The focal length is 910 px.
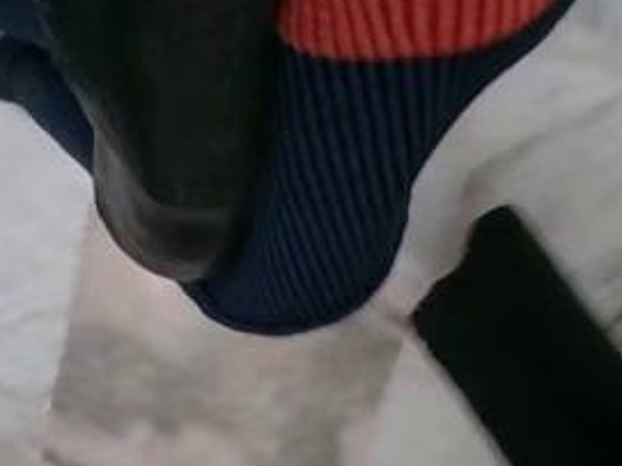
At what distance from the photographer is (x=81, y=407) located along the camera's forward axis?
78.4 cm

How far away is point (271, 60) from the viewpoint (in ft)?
0.21

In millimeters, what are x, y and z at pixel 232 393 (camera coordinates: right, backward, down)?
(-70, -814, 144)

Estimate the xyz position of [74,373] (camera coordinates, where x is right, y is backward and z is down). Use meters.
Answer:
(-0.204, -0.768, 0.120)

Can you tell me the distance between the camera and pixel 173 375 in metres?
0.79

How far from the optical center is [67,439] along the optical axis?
793 mm

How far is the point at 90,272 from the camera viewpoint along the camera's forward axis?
735 millimetres

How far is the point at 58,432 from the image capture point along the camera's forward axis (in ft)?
2.58

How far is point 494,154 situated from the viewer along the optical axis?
2.557 feet

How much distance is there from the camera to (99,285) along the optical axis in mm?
742

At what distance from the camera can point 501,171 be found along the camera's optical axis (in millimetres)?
787
